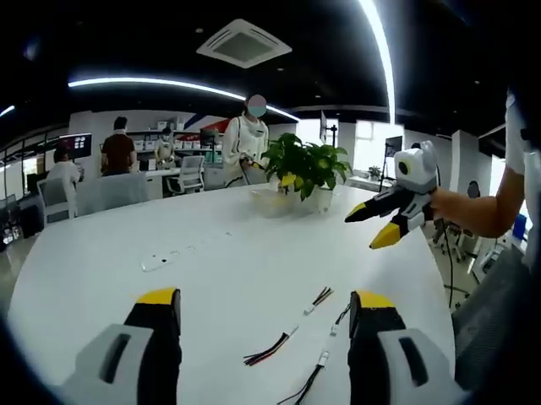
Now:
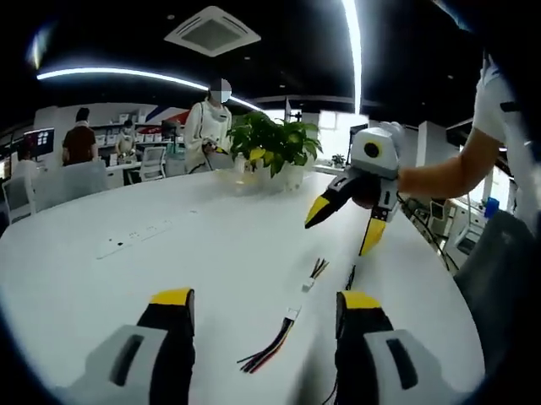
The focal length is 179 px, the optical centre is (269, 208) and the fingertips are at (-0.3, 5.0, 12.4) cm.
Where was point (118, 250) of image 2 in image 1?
[162, 266]
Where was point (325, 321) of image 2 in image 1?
[312, 342]
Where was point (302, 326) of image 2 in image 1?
[295, 342]
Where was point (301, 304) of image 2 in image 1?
[299, 324]
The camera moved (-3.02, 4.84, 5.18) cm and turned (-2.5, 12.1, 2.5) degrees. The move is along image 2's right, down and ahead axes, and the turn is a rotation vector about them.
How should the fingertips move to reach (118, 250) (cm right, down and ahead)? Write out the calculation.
Match in image 1: (162, 266)
Lens distortion: too large to triangulate
Depth by eye ≈ 21.4 cm
Right of the camera ≈ -25.2 cm
Down from the camera ≈ 6.9 cm
From the fingertips = (right, down, depth) - fingertips = (-25.2, 6.9, 21.4) - (-0.3, 5.0, 12.4) = (-24.9, 1.9, 9.0) cm
Between the fingers? no
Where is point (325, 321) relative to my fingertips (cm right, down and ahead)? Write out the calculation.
Match in image 1: (312, 342)
Lens distortion: too large to triangulate
Depth by eye ≈ 15.0 cm
Right of the camera ≈ 5.7 cm
Down from the camera ≈ 11.6 cm
From the fingertips = (right, down, depth) - fingertips = (5.7, 11.6, 15.0) - (-0.3, 5.0, 12.4) = (6.0, 6.6, 2.6) cm
Between the fingers? no
